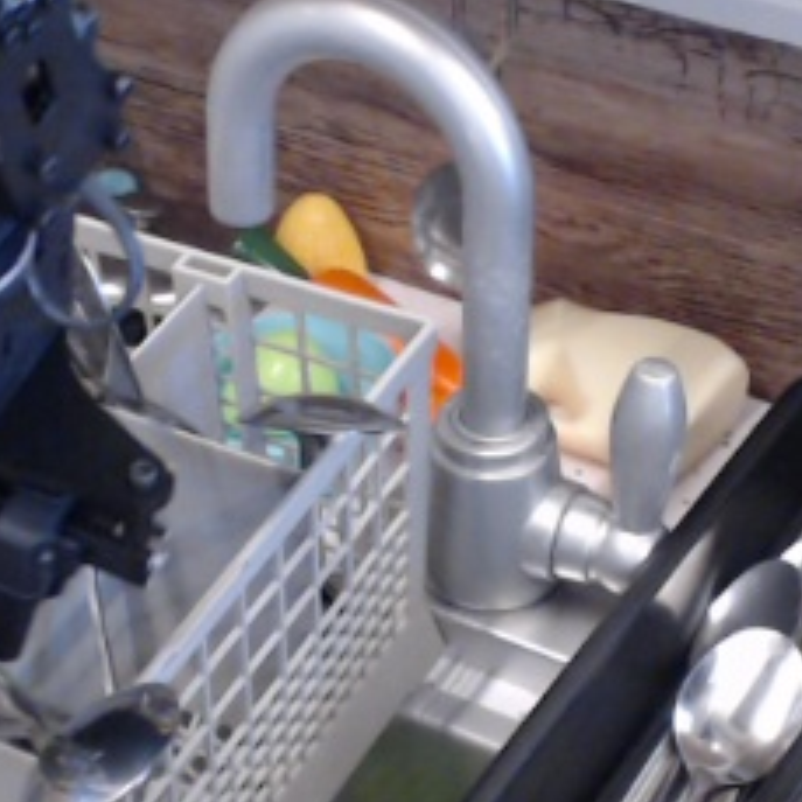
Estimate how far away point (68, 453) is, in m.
0.416
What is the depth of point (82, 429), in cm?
42.0
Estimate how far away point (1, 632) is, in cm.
45.0
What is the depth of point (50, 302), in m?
0.421
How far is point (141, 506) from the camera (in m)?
0.412
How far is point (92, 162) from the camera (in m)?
0.380
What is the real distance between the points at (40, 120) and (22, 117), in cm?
1.1
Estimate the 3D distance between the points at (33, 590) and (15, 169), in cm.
10.6
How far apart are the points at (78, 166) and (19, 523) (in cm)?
7.9
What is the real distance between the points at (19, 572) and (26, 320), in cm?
5.1
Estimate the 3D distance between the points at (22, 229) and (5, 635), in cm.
10.9
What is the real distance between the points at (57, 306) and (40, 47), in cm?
9.2
